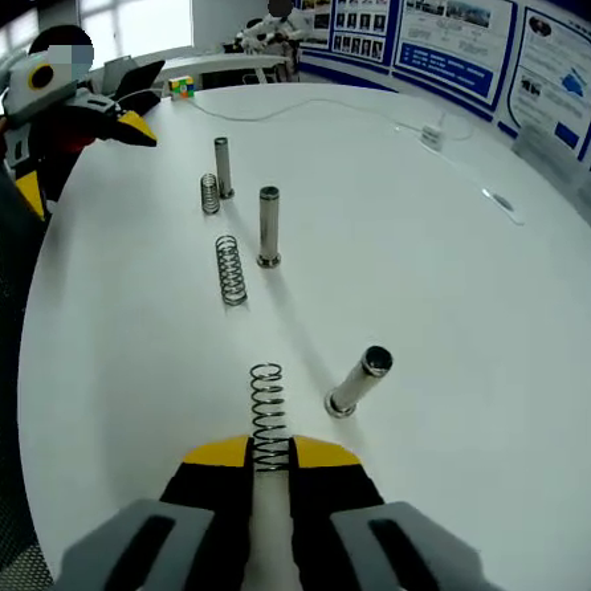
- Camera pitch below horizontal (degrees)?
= 53
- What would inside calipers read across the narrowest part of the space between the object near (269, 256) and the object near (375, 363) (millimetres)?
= 95
